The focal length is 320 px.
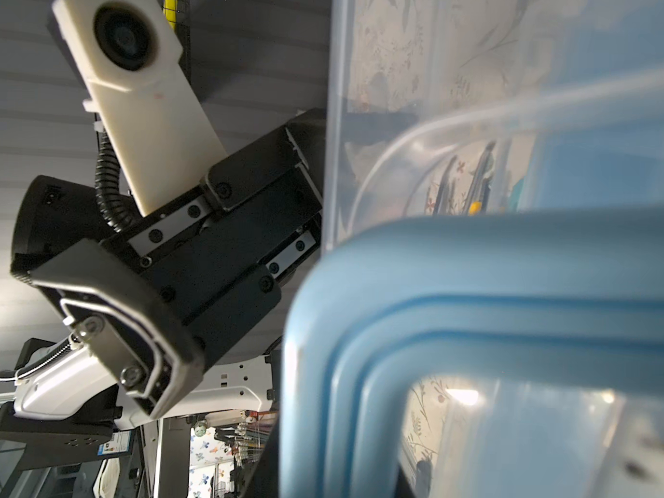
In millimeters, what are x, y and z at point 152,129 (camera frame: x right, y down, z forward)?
(-81, -50, 144)

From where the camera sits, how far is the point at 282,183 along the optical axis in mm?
171

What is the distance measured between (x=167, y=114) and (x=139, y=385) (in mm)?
108

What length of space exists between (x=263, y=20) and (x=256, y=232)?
1.904 ft

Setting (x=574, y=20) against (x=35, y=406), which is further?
(x=35, y=406)

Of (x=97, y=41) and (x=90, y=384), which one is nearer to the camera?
(x=97, y=41)

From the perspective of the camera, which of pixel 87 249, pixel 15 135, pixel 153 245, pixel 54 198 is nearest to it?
pixel 87 249

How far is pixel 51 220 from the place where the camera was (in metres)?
0.180

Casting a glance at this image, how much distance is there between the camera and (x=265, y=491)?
0.061m

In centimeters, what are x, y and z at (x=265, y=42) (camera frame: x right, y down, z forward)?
(-12.5, -36.3, 60.1)

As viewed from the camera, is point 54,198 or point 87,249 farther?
point 54,198

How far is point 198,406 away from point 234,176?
0.388 m

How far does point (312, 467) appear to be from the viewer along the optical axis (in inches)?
2.31

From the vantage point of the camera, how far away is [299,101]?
25.64 inches

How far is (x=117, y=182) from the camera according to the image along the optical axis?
168 mm

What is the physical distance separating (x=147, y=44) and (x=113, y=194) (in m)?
0.075

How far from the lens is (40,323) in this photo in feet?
2.196

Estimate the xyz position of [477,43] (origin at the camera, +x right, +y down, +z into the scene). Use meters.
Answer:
(0.125, -0.166, 0.277)

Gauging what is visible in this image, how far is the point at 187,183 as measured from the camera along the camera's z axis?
0.161 m

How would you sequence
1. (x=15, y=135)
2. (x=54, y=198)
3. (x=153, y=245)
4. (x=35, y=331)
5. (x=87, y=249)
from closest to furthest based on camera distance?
1. (x=87, y=249)
2. (x=153, y=245)
3. (x=54, y=198)
4. (x=15, y=135)
5. (x=35, y=331)

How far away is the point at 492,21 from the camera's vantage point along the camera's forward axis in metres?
0.259

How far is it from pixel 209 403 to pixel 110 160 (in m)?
0.371

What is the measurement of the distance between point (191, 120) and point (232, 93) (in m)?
0.525
